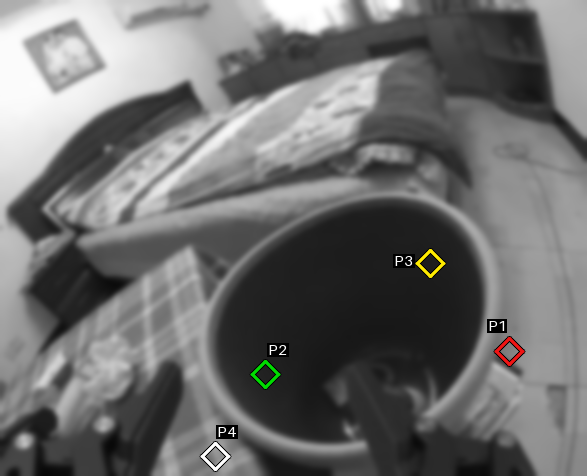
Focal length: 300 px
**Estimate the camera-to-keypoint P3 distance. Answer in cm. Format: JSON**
{"estimate_cm": 27}

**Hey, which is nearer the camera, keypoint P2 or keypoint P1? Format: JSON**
{"estimate": "keypoint P2"}

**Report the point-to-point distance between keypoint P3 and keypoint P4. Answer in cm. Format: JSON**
{"estimate_cm": 26}

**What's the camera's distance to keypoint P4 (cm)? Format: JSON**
{"estimate_cm": 17}

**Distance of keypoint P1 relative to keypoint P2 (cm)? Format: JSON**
{"estimate_cm": 69}

